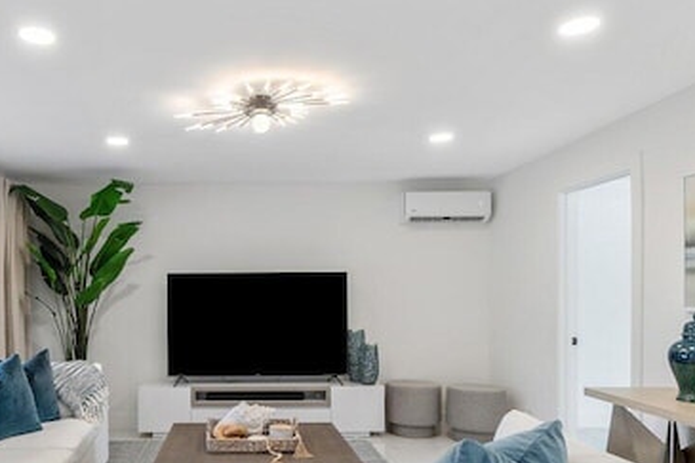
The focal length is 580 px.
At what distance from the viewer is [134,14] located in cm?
221

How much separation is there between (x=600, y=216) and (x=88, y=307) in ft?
14.8

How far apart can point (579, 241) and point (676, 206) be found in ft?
5.33

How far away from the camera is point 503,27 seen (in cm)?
250

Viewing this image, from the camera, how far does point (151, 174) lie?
4.86 m

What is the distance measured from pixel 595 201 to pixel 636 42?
278cm

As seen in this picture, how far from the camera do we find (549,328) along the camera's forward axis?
4.52 metres

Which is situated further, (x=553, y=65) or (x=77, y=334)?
(x=77, y=334)

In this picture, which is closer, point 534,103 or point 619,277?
point 534,103

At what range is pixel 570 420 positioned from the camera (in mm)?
4344

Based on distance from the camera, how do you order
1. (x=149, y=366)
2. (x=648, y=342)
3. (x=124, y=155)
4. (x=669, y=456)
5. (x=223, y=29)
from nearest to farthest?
1. (x=223, y=29)
2. (x=669, y=456)
3. (x=648, y=342)
4. (x=124, y=155)
5. (x=149, y=366)

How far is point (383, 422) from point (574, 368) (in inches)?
60.6

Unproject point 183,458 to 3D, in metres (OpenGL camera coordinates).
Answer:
(-0.81, -1.12, -2.71)

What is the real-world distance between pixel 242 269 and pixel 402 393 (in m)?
1.79

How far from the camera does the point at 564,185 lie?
4433mm

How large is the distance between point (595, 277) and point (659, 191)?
1.95m

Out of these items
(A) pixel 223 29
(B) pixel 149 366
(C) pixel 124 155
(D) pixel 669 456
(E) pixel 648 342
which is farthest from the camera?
(B) pixel 149 366

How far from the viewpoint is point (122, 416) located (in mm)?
4933

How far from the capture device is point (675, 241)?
3.34 m

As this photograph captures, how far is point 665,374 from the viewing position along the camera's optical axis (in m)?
3.33

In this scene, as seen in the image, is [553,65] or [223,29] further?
[553,65]

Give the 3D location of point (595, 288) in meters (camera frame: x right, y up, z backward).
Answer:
(2.08, -0.51, -5.25)

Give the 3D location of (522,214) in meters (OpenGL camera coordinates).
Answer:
(1.41, 0.12, -5.04)
